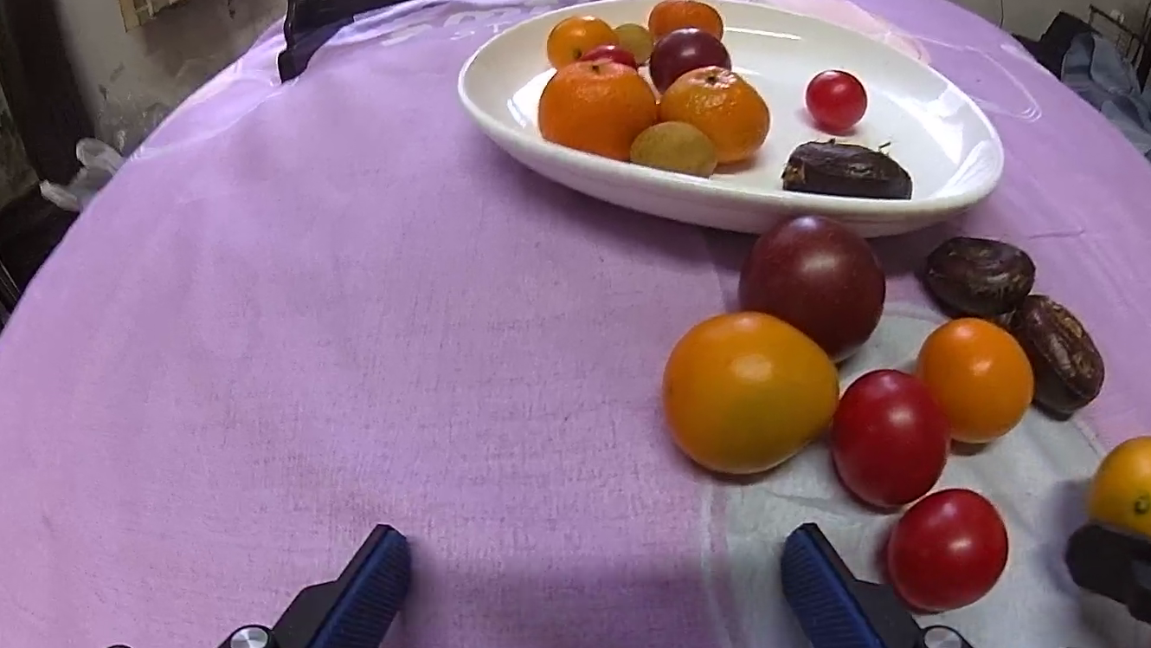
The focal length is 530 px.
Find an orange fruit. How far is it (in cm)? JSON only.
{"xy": [749, 390], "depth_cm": 10.8}
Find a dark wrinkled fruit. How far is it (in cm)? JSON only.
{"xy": [974, 276], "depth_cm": 14.0}
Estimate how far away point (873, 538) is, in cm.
11.4
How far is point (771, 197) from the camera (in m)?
0.133
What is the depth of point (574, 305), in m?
0.160
